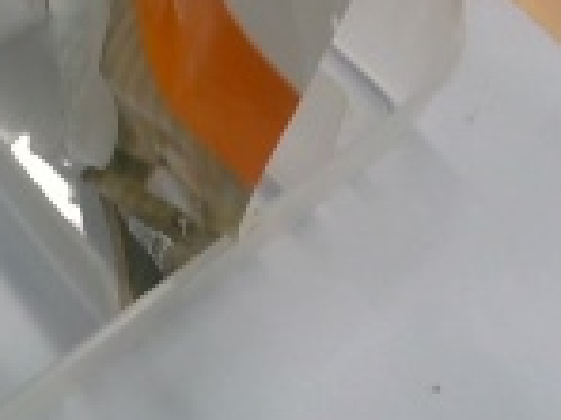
**Question:** What's the distance to point column 259, row 315 from the camera position? Reply in plain English.
**Answer:** That's 25.9 cm.

**Question:** What's the distance to point column 468, row 92 from the camera position? Reply in plain English.
**Answer:** That's 30.9 cm.

**Question:** What's the distance to point column 89, row 119 from the camera position? Reply in plain English.
**Answer:** That's 21.7 cm.

**Question:** What's the distance to point column 543, row 289 from the camera position? Reply in plain English.
**Answer:** That's 27.6 cm.

**Question:** What's the distance to point column 559, row 346 from the camera position? Reply in plain English.
**Answer:** That's 26.8 cm.

